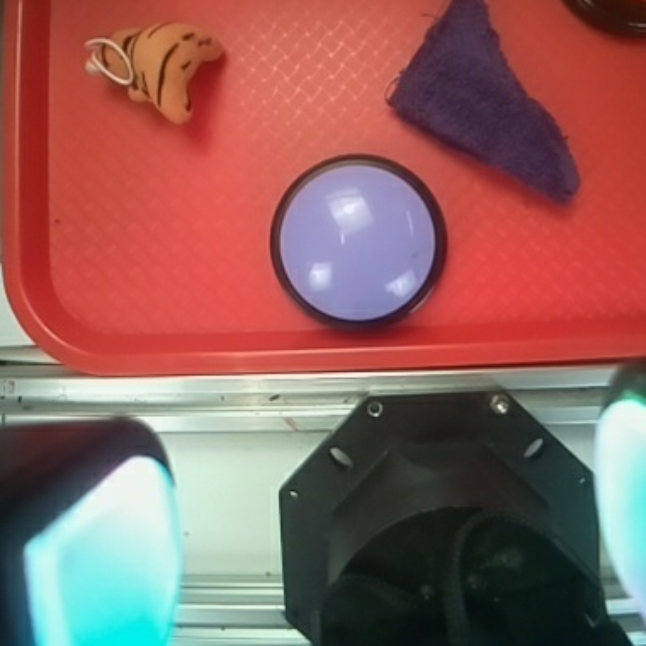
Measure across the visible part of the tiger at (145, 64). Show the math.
Actual span ≈ 4.1 cm
Edges: (129, 97), (166, 24)
Span in the image = √((166 - 129)² + (97 - 24)²) = 82 px
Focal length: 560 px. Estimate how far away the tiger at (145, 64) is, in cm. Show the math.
Distance = focal length × actual span / span in the image = 560 × 4.1 / 82 = 28.0 cm
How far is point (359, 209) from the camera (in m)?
0.261
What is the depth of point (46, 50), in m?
0.294
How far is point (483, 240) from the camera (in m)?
0.293
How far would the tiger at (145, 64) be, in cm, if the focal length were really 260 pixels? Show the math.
Distance = focal length × actual span / span in the image = 260 × 4.1 / 82 = 13.0 cm
